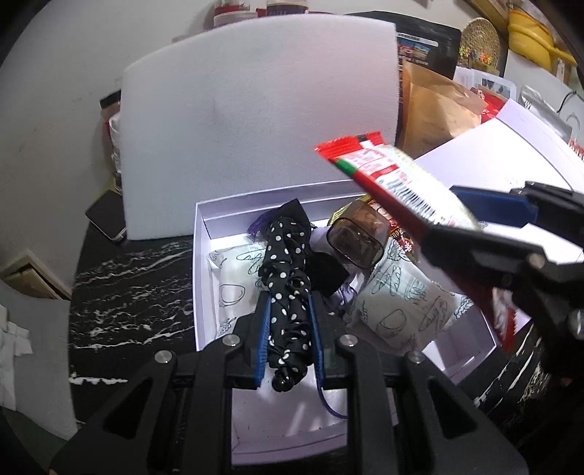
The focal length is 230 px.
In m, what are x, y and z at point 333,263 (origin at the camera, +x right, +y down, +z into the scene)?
(0.036, 0.023, 0.179)

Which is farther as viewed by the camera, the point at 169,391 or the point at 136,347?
the point at 136,347

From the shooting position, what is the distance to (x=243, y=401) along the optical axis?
14.3 centimetres

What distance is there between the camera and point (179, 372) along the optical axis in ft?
0.200

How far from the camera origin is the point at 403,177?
0.094 metres

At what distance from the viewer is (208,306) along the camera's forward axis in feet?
0.534

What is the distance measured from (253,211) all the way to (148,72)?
22.6cm

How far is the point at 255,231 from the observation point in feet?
0.783

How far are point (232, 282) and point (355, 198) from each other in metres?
0.168

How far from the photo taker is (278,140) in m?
0.215

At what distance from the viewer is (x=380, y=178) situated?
9.0 cm

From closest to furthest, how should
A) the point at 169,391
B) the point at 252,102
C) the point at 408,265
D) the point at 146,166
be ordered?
the point at 169,391
the point at 408,265
the point at 252,102
the point at 146,166

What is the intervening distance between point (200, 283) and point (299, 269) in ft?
0.288

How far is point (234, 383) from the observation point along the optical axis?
0.064 metres

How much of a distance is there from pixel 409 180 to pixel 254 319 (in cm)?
9.6

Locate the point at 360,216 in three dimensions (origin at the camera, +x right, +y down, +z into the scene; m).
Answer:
(0.067, -0.018, 0.202)

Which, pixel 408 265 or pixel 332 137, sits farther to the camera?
pixel 332 137

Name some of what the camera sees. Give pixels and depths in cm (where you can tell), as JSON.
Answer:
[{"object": "white foam sheet", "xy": [256, 117], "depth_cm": 20.4}, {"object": "open white box", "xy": [200, 278], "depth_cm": 16.8}, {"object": "dark glass-like case", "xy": [356, 241]}, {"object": "black polka-dot scrunchie", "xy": [287, 278], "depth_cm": 11.8}, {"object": "phone", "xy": [108, 216], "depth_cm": 27.0}, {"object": "black marble table", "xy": [131, 292], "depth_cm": 20.4}]
